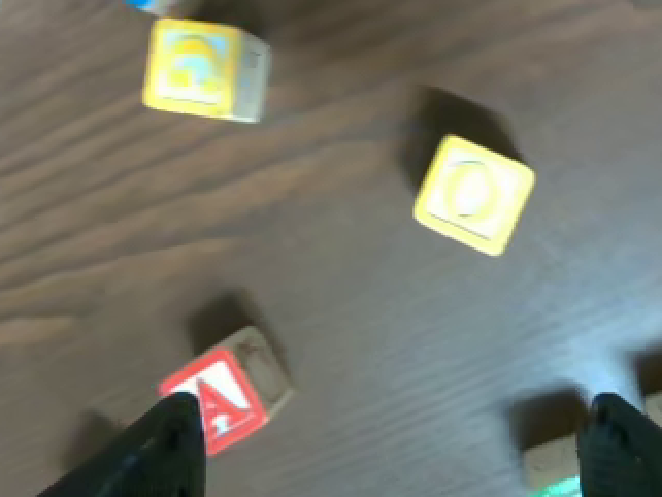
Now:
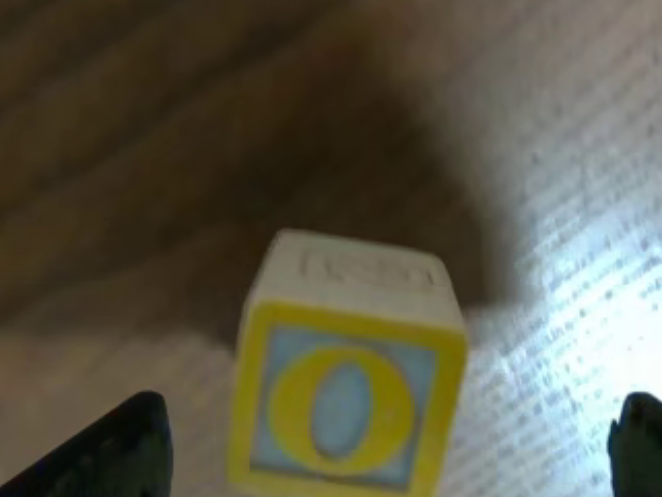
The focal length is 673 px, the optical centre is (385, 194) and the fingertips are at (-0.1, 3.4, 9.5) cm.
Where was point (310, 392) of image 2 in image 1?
[459, 182]
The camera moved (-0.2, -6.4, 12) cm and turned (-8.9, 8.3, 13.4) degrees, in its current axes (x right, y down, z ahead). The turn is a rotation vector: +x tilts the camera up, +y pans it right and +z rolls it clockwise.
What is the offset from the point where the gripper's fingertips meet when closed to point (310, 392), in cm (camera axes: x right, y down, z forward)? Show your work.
Match in image 1: (459, 182)
Lens distortion: small
Corrected for the turn = (459, 182) rotated by (8.9, -8.3, -13.4) degrees = (345, 72)
Disparity in y = 72 − 392 = -320 px
Pixels from centre = 72 − 194 = -122 px
Depth = (focal length × move down − pixels from centre × move ahead) / disparity = (673 × (-6.4) − (-122) × 12) / (-320) = (-4307.2 − (-1464)) / (-320) = -2843.2 / (-320) = 8.9 cm
Right of the camera = (x − centre x) × depth / focal length = (310 − 385) × 8.9 / 673 = -1.0 cm
Down from the camera = (y − centre y) × depth / focal length = (392 − 194) × 8.9 / 673 = 2.6 cm
Offset = (right, down, depth) − fingertips = (-1.0, 2.6, 8.9) − (-0.1, 3.4, 9.5) = (-0.9, -0.8, -0.6) cm
Between the fingers? yes
